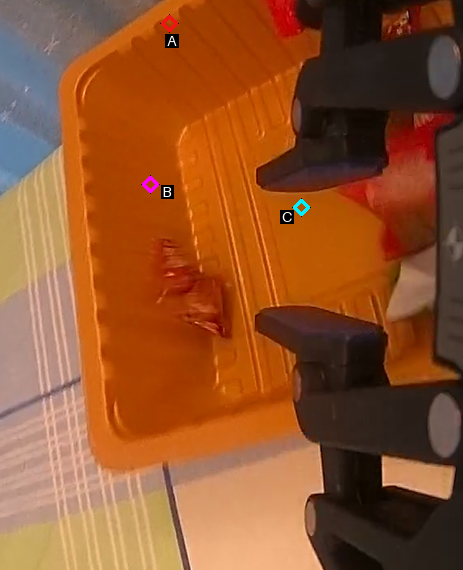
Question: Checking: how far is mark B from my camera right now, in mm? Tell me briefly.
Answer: Mark B sits 320 mm from the camera.

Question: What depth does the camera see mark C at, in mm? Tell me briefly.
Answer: The distance between the lens and mark C is 298 mm.

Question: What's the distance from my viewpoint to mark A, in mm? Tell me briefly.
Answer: Mark A sits 290 mm from the camera.

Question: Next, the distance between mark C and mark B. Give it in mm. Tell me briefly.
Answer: Measured point to point, mark C and mark B are 82 mm apart.

